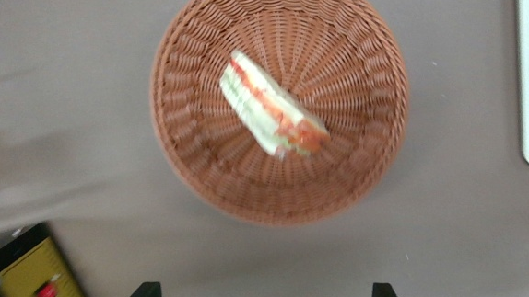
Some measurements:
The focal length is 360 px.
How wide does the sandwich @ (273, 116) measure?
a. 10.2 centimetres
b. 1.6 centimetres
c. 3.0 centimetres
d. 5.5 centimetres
d. 5.5 centimetres

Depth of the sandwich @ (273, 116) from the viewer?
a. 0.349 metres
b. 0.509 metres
a. 0.349 metres

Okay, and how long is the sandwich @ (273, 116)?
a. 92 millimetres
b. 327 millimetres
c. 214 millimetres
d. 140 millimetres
d. 140 millimetres

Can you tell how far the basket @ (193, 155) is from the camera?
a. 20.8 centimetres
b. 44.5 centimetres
b. 44.5 centimetres

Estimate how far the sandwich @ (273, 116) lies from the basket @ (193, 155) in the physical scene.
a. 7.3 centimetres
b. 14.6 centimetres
b. 14.6 centimetres

